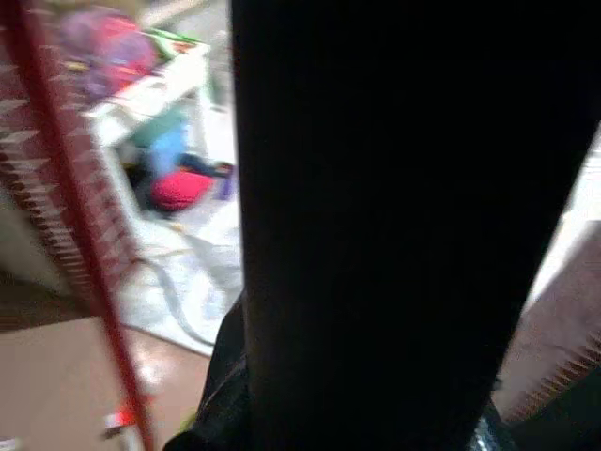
deeper object, the spot at (195, 257) vs the spot at (40, 214)	spot at (195, 257)
3D distance between the spot at (141, 94) and the spot at (40, 214) (centimetres)	35.5
further back: the spot at (141, 94) or the spot at (379, 316)	spot at (141, 94)
viewer distance to the spot at (352, 195) (centimetres)	4.8
the spot at (195, 257) to the spot at (379, 316) dist (centimetres)	106.3
